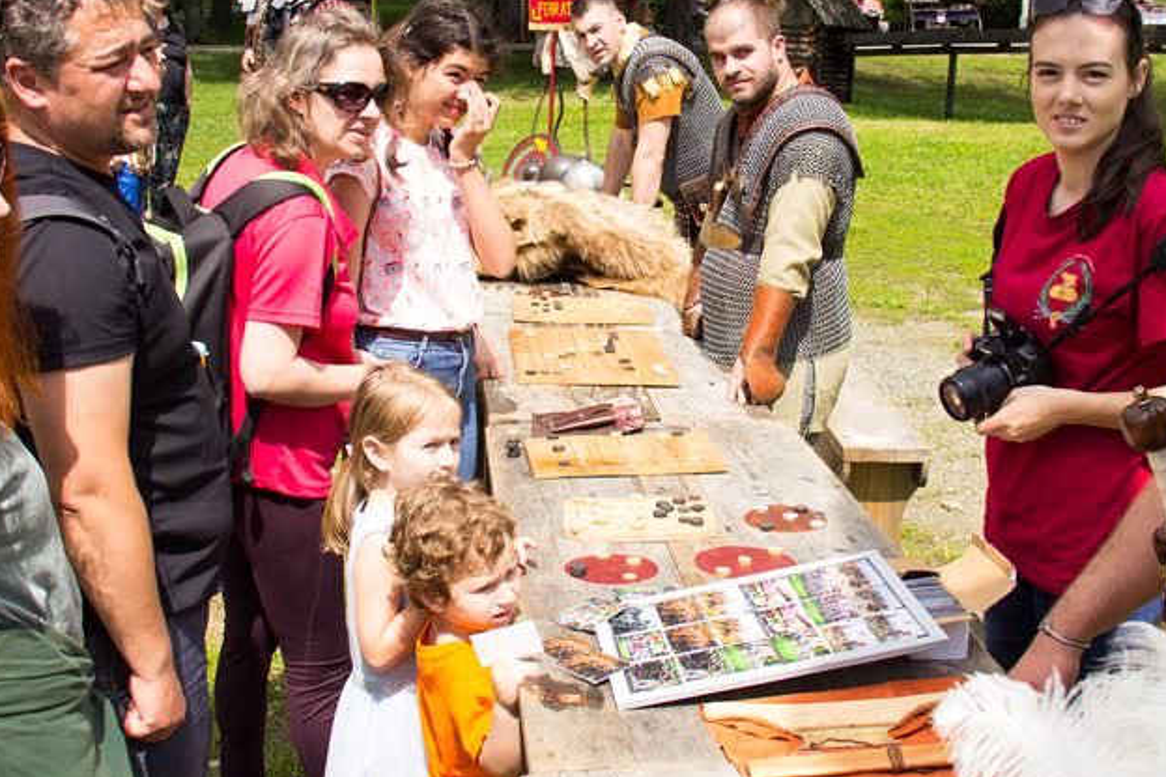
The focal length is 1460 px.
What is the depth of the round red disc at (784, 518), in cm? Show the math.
Opposite edges: (743, 518), (826, 518)
Actual size ≈ 18.0 cm
Size in the image = 826 − 743 = 83 px
Distance from the camera = focal length × actual size / size in the image = 1460 × 18.0 / 83 = 316.6 cm
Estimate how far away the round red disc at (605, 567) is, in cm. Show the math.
Opposite edges: (564, 570), (659, 570)
Actual size ≈ 18.8 cm
Size in the image = 659 − 564 = 95 px
Distance from the camera = focal length × actual size / size in the image = 1460 × 18.8 / 95 = 288.9 cm
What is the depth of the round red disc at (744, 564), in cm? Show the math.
Opposite edges: (694, 565), (793, 557)
Actual size ≈ 20.0 cm
Size in the image = √((793 − 694)² + (565 − 557)²) = 99 px
Distance from the camera = focal length × actual size / size in the image = 1460 × 20.0 / 99 = 294.9 cm
